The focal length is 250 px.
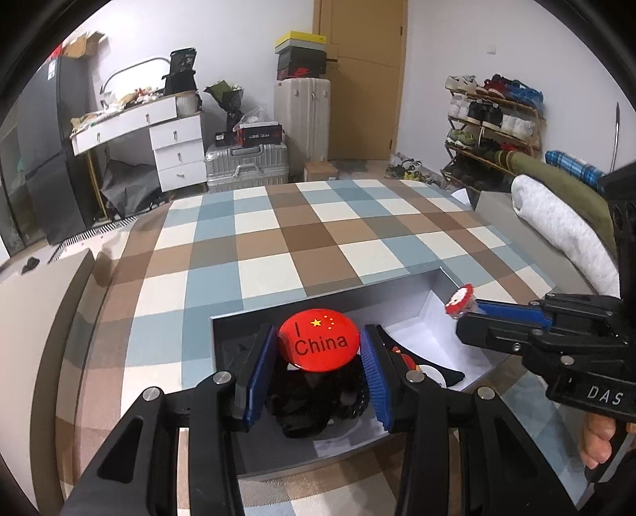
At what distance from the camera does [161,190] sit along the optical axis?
4.475 ft

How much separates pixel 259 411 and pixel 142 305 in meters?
0.231

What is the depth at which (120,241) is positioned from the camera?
304 millimetres

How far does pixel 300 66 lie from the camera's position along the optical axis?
3.897 ft

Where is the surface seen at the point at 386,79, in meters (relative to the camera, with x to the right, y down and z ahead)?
(0.638, -1.787, 1.693)

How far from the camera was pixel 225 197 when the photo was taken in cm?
43.4

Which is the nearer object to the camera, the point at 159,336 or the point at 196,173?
the point at 159,336

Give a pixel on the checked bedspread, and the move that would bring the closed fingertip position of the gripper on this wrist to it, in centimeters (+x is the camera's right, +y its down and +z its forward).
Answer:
(278, 246), offset (-5.1, -6.7, 18.4)

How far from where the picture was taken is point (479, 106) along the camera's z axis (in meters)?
0.947

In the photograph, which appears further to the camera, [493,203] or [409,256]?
[493,203]

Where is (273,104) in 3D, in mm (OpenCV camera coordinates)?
(-353, -1310, 1574)

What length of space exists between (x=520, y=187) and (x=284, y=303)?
17.80 inches

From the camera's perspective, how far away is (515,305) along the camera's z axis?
11.4 centimetres

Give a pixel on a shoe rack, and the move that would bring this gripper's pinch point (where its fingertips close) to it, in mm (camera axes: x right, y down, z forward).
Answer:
(493, 119), offset (1004, -906, 795)

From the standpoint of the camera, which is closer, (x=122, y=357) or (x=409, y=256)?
(x=122, y=357)

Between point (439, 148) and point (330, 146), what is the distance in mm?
959

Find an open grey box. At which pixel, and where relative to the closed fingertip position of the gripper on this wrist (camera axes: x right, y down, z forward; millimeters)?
(227, 330), offset (-59, 4, 19)

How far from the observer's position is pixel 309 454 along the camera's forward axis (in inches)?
5.17

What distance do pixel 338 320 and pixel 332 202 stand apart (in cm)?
33.4

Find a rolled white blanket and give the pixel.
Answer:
[557, 230]

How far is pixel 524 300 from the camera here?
25.1cm
